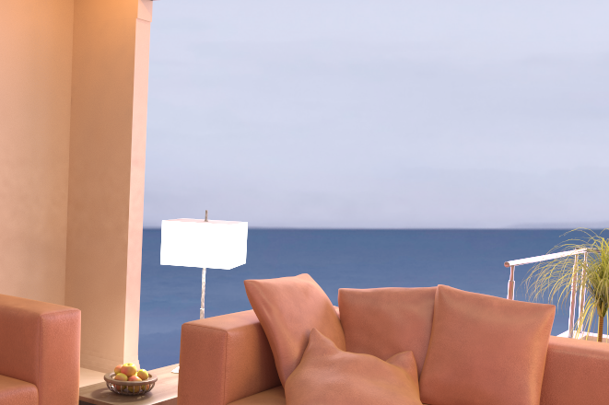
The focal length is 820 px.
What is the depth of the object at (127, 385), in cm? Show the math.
Edges: (104, 377), (156, 381)
Physical size ≈ 23.3 cm
Apparent size = √((156 − 104)² + (381 − 377)²) = 52 px
Distance from the camera = focal length × physical size ÷ apparent size = 820 × 23.3 ÷ 52 = 367.4 cm
